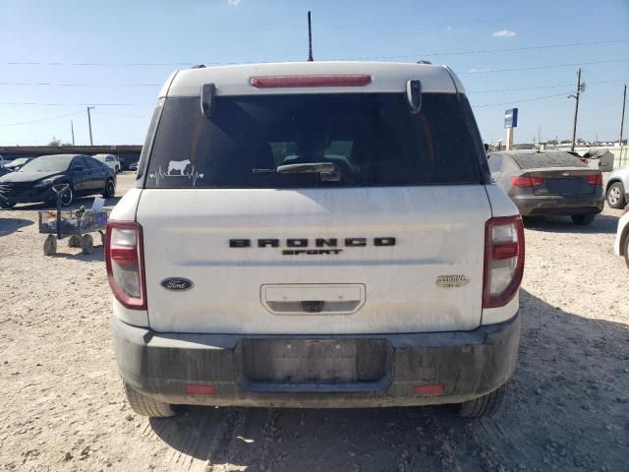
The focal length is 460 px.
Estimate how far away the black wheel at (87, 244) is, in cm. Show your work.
Edge pixels: (87, 233), (87, 254)
Actual span: about 36.5 cm
Span in the image = 254 - 233 = 21 px
Depth = focal length * actual span / span in the image = 460 * 36.5 / 21 = 799.5 cm
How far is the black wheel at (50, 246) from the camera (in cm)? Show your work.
Edge pixels: (50, 234), (49, 256)
Actual span: about 37.1 cm
Span in the image = sqrt((50 - 49)^2 + (256 - 234)^2) = 22 px
Depth = focal length * actual span / span in the image = 460 * 37.1 / 22 = 775.7 cm
